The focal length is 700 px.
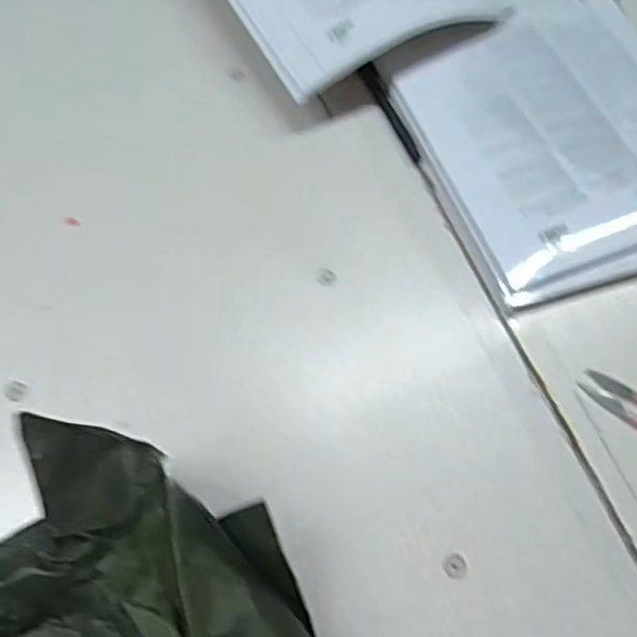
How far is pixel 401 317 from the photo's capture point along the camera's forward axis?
0.520m

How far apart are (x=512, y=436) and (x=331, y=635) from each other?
0.575 ft

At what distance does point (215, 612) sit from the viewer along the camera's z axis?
1.273ft

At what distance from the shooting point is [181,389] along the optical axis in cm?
51.3

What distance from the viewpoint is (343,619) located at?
448 mm

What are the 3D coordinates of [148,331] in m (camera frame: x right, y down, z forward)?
(-0.129, 0.009, 0.533)

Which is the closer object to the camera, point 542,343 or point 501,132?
point 542,343

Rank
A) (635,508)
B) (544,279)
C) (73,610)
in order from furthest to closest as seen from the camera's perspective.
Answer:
1. (544,279)
2. (635,508)
3. (73,610)

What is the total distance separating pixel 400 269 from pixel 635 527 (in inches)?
9.35

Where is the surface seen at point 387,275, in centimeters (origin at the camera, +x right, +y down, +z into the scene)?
(5.3, -3.3, 53.5)

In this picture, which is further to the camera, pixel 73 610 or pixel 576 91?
pixel 576 91

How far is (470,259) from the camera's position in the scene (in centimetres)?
53.9

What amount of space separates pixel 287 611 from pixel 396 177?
33.6 cm

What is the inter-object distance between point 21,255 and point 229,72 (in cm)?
23.9

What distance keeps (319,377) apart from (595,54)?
374 millimetres

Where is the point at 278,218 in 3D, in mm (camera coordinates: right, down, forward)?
(-32, -81, 562)

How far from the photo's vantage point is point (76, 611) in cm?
42.3

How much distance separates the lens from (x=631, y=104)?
0.576 metres

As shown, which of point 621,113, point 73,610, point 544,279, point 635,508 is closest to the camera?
point 73,610

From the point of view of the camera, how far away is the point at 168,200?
22.61 inches

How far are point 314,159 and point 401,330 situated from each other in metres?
0.169

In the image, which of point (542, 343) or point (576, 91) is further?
point (576, 91)

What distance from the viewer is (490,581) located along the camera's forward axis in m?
0.457
